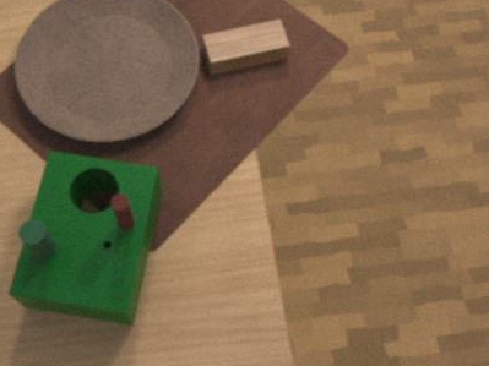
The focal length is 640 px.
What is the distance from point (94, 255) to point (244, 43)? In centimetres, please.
approximately 32.4 cm
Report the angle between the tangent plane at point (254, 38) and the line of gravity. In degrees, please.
approximately 90°
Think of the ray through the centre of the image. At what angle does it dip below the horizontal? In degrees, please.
approximately 67°
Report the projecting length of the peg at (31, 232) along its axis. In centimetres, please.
approximately 5.0 cm
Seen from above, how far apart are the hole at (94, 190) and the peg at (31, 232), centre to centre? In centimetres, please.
approximately 7.8 cm
